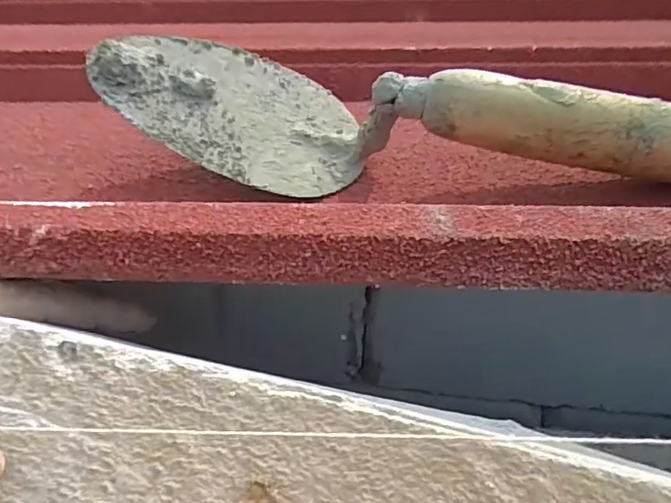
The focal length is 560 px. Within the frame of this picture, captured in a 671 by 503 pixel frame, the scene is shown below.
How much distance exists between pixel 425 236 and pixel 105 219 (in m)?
0.105

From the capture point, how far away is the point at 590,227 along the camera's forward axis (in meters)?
0.174

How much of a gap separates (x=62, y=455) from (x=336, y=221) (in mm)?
102

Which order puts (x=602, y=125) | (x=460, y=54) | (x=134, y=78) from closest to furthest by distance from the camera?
1. (x=602, y=125)
2. (x=134, y=78)
3. (x=460, y=54)

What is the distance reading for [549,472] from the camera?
15.2cm

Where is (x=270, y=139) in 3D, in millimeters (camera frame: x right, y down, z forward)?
(-32, -55, 272)

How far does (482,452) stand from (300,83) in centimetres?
21.5

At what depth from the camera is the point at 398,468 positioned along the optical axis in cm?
15.2

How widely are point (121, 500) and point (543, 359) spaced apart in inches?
10.27

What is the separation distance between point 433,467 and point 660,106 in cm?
18.6

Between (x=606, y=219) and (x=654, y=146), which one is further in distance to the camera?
(x=654, y=146)

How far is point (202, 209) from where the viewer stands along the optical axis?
7.49 inches

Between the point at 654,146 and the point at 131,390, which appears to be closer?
the point at 131,390

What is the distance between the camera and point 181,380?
159 millimetres

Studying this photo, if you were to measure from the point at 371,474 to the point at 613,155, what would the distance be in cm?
17.3

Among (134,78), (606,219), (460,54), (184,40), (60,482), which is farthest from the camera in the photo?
(460,54)

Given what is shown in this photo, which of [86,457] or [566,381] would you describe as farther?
[566,381]

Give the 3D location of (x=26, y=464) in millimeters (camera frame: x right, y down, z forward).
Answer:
(-82, 57, 152)

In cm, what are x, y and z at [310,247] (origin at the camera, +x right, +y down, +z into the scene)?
(-0.8, -0.1, 17.6)

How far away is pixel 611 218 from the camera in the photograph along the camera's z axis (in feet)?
0.583

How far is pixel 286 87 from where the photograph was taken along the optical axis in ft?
0.967

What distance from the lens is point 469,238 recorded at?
17.3cm

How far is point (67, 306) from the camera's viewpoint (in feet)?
0.635
